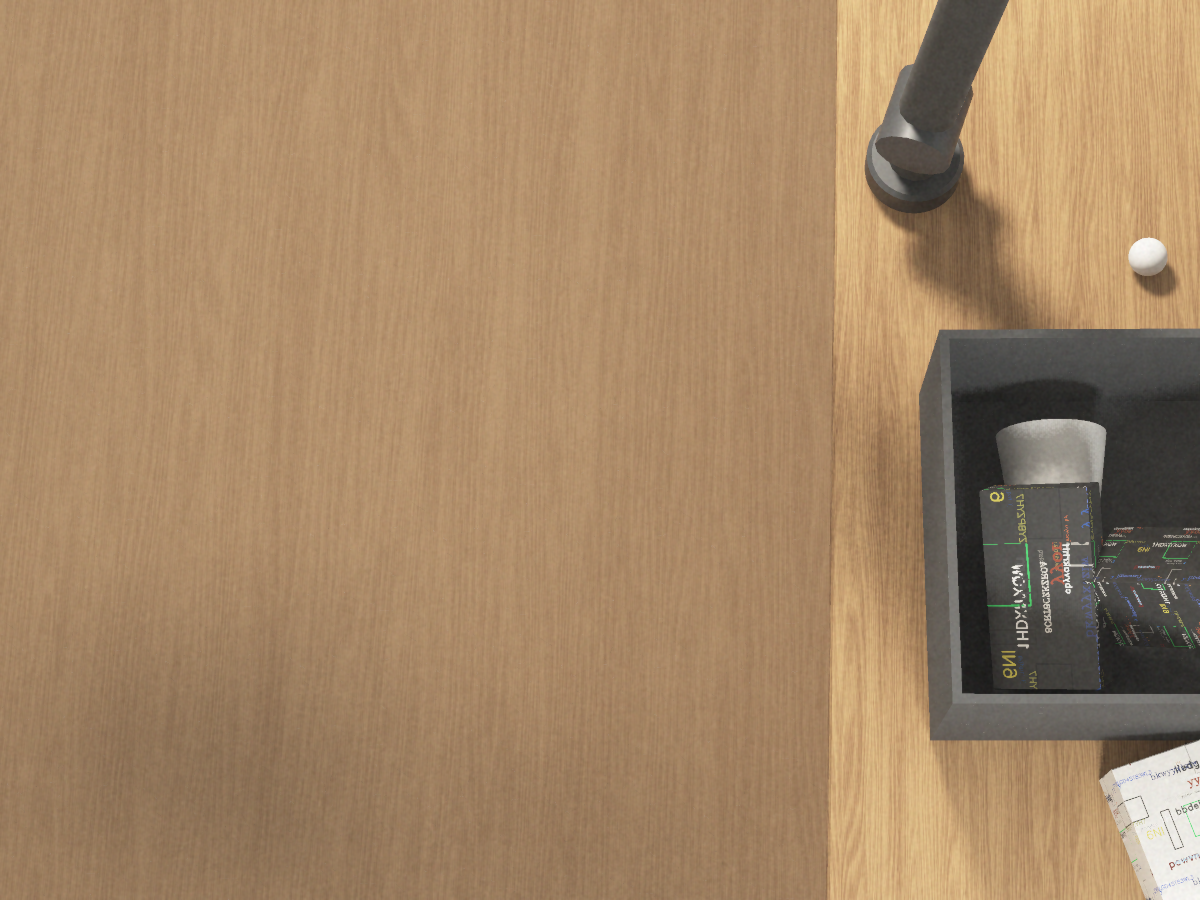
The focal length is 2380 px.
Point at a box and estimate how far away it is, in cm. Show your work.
Position in the image: (1044, 586)
Opposite edges: (987, 591), (1089, 584)
Span in the image = sqrt((1089 - 987)^2 + (591 - 584)^2) = 102 px
Real span: about 8.3 cm
Distance = focal length * real span / span in the image = 2380 * 8.3 / 102 = 193.7 cm
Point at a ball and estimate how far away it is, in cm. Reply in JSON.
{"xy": [1148, 256], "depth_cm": 204.8}
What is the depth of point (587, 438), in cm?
289.9
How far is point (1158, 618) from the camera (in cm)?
186.6
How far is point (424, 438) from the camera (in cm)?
290.6
